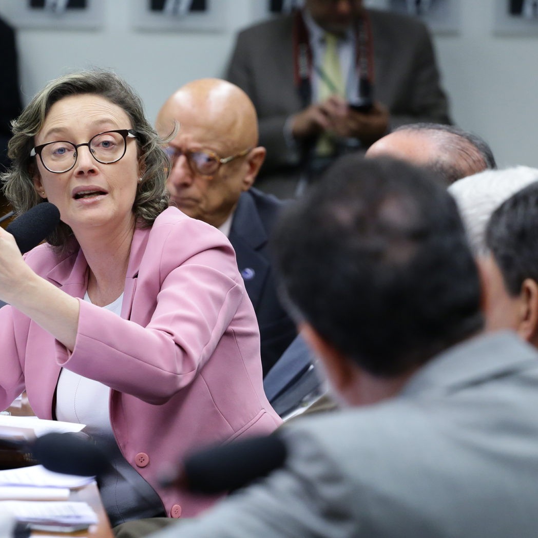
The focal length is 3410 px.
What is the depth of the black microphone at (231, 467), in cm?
349.0
